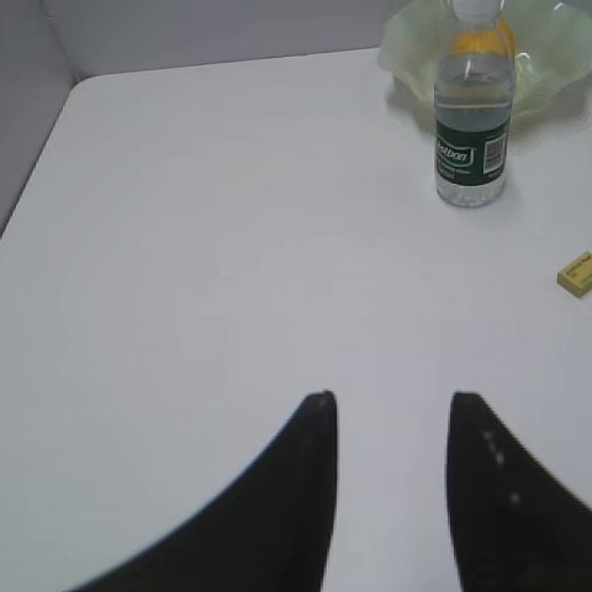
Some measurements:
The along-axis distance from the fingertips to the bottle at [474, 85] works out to 350 millimetres.
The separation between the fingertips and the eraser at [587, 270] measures 354 millimetres.
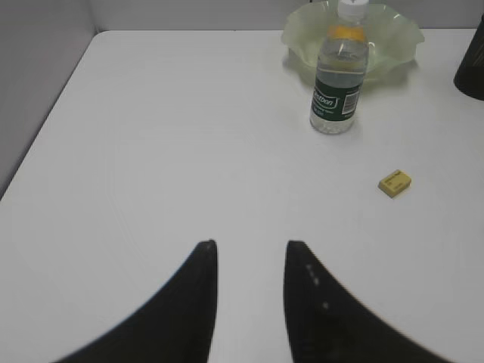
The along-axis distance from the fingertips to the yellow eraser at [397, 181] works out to 297 millimetres.
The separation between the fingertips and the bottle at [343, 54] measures 360 millimetres.
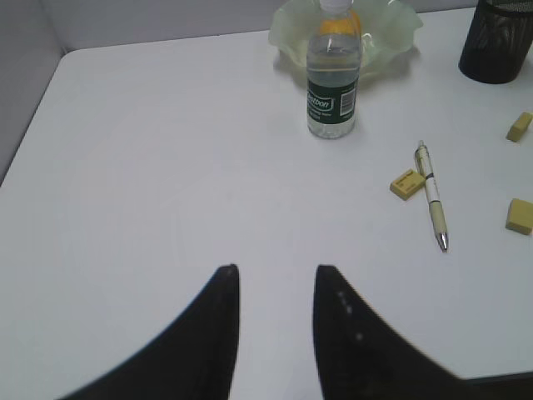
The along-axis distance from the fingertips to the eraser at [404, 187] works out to 303 millimetres.
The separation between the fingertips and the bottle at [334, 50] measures 358 millimetres.
